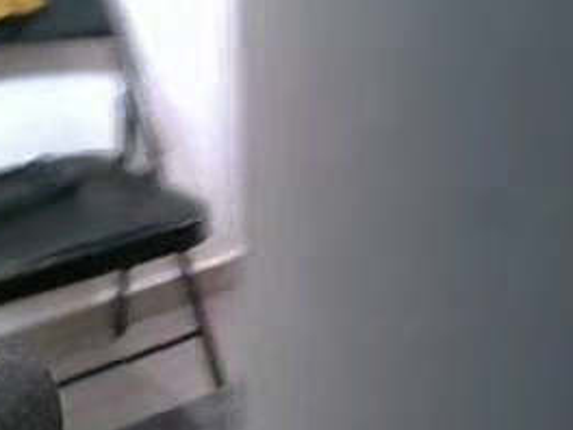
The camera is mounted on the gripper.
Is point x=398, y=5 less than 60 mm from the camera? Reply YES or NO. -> YES
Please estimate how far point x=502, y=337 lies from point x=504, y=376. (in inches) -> I get 0.1 in.
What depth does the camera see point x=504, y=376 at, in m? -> The depth is 0.047 m.
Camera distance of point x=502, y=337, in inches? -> It's 1.8 in away.
